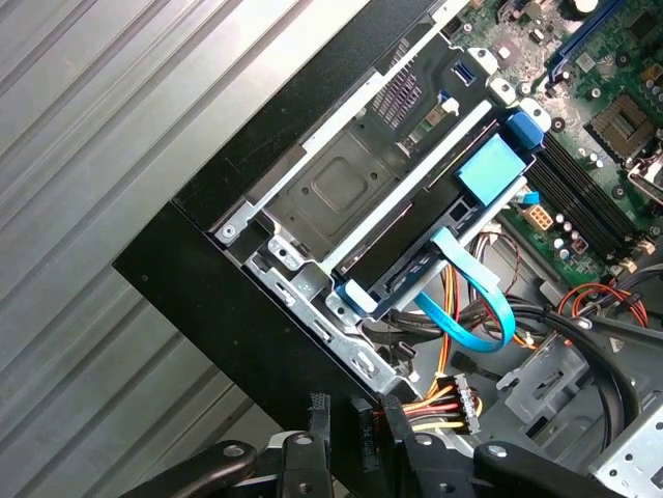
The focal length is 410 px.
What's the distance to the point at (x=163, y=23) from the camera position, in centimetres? 32.8 centimetres
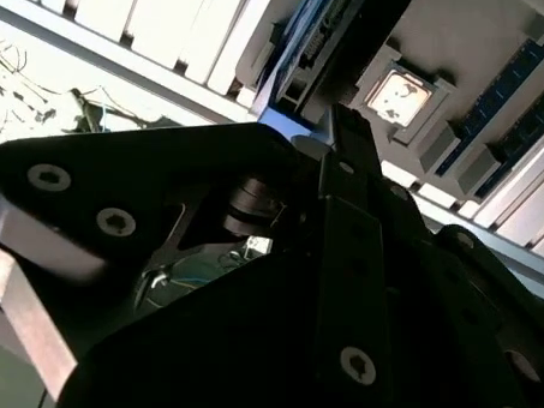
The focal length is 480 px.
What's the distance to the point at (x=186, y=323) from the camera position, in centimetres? 7.1 centimetres
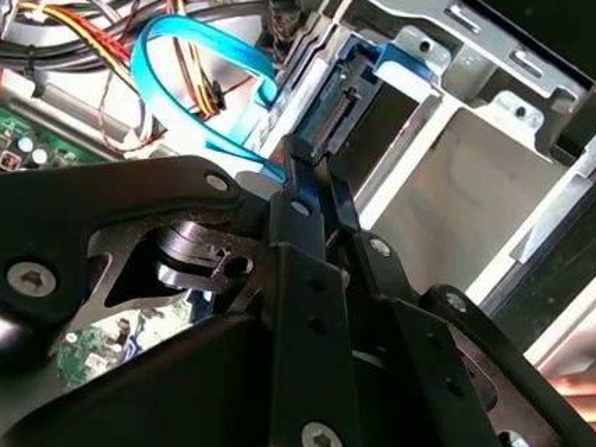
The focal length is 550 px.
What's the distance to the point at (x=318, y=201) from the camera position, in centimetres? 13.8 centimetres
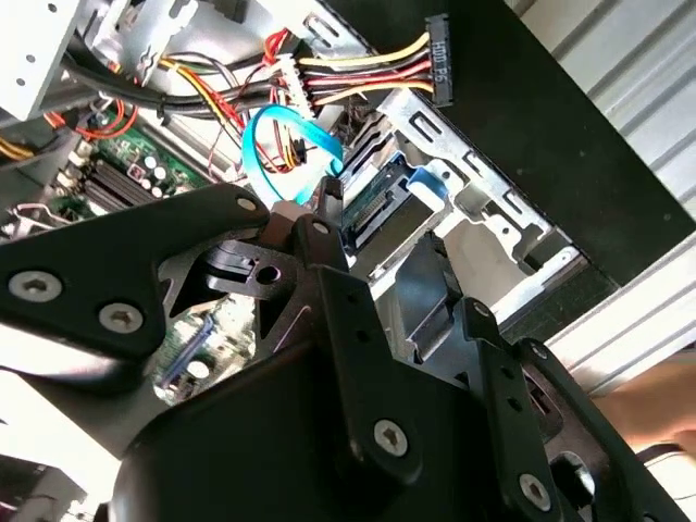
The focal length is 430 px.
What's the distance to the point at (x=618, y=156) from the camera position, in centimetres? 14.8 centimetres
